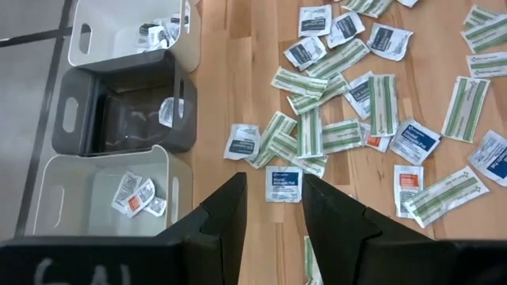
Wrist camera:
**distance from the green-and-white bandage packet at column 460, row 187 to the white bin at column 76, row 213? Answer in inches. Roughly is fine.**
21

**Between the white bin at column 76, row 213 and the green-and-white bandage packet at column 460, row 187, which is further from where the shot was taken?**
white bin

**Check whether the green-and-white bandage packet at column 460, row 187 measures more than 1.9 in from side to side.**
No.

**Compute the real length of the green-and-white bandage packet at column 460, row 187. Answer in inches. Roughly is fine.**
3

